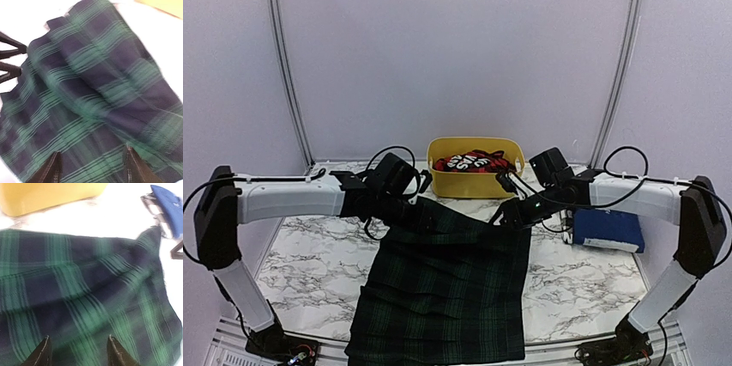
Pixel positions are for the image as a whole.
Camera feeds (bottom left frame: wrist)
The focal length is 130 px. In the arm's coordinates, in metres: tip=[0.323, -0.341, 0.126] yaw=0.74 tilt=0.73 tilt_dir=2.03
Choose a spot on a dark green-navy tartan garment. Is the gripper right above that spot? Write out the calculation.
Dark green-navy tartan garment: at (68, 297)
Where the gripper would land: (69, 333)
Error right in the picture ≈ 0.002 m
Error up in the picture ≈ 0.045 m
Picture right, in the arm's axes = (cos(yaw), sin(yaw)) = (cos(0.74), sin(0.74)) = (0.738, 0.674)
Picture up, in the arm's axes = (-sin(yaw), cos(yaw)) = (-0.674, 0.738)
Move = error right × picture right + error up × picture up = 0.002 × (0.738, 0.674) + 0.045 × (-0.674, 0.738) = (-0.029, 0.035) m
Target = tip + move = (0.323, -0.341) + (-0.029, 0.035) = (0.294, -0.306) m
Length of the move = √((-0.029)² + 0.035²) = 0.045 m
Lined up (within 0.02 m)? 0.045 ≥ 0.02, so no
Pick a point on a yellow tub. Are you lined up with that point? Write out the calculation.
Yellow tub: at (45, 196)
Where the gripper would land: (69, 333)
Error right in the picture ≈ -0.045 m
Error up in the picture ≈ 0.229 m
Picture right, in the arm's axes = (cos(yaw), sin(yaw)) = (cos(0.74), sin(0.74)) = (0.738, 0.674)
Picture up, in the arm's axes = (-sin(yaw), cos(yaw)) = (-0.674, 0.738)
Move = error right × picture right + error up × picture up = -0.045 × (0.738, 0.674) + 0.229 × (-0.674, 0.738) = (-0.188, 0.139) m
Target = tip + move = (0.323, -0.341) + (-0.188, 0.139) = (0.135, -0.202) m
Length of the move = √((-0.188)² + 0.139²) = 0.234 m
Lined up (within 0.02 m)? 0.234 ≥ 0.02, so no
